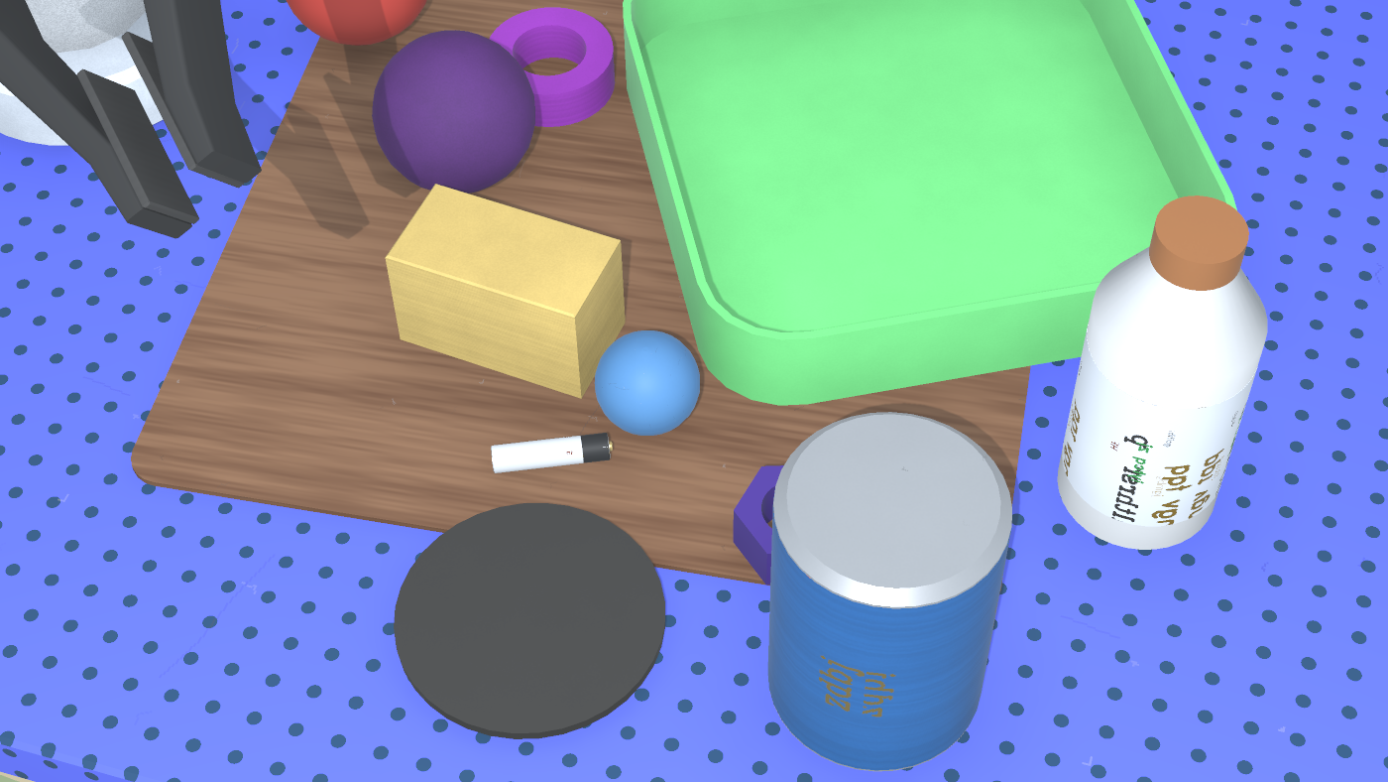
Quick one: depth of the can at column 884, row 587?
That's 25.2 inches.
Give me the range from the camera to point column 11, row 629.
Roughly 30.1 inches.
what's the real distance the can at column 884, row 587 to the bottle at column 1163, row 380
Roughly 5.3 inches.
How far apart are point column 1267, row 524 and the battery at column 550, row 453 in real space, point to point?
Approximately 10.5 inches.
how far away is point column 494, row 512 from point column 461, row 657
About 2.5 inches.
So how far away from us is the battery at column 550, row 453 in this picture?
That's 31.4 inches.
Where along the depth axis is the bottle at column 1163, row 380, counting from the camera?
27.8 inches from the camera.
What's the distance to point column 461, row 657 from the camera position?
That's 29.5 inches.
